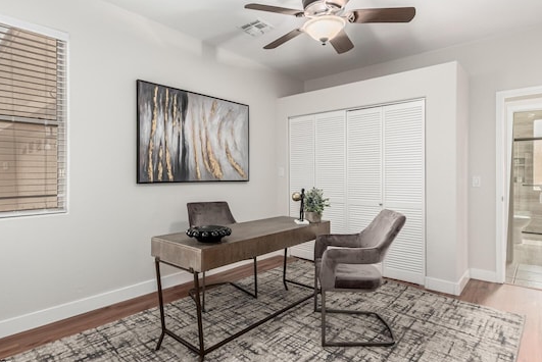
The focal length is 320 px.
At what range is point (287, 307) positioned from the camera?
2.73 m

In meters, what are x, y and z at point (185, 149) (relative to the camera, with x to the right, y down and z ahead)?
(-0.93, -0.35, 3.47)

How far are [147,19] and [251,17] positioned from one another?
3.41 ft

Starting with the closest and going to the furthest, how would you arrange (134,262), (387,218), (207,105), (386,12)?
(386,12)
(387,218)
(134,262)
(207,105)

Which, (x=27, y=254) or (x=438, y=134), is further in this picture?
(x=438, y=134)

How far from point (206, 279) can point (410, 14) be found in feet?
10.6

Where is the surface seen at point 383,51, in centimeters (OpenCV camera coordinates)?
(139, -160, 393)

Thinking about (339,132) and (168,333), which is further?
(339,132)

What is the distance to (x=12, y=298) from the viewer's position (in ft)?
7.87

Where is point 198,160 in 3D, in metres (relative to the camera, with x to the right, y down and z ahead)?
(-0.82, -0.23, 3.62)

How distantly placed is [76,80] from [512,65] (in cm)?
433

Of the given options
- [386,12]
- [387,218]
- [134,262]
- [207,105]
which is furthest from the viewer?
[207,105]

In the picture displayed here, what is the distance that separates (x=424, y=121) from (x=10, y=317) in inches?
159

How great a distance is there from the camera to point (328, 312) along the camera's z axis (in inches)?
108

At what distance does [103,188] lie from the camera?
2878 mm

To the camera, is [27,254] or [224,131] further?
[224,131]

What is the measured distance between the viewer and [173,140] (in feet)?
11.0

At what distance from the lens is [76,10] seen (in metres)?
2.63

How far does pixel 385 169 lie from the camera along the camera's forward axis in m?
3.72

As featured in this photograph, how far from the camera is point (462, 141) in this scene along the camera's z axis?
3.46 metres

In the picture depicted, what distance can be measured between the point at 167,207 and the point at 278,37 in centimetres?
222

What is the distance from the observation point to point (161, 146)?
3259 millimetres

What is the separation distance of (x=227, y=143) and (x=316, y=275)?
2052 millimetres
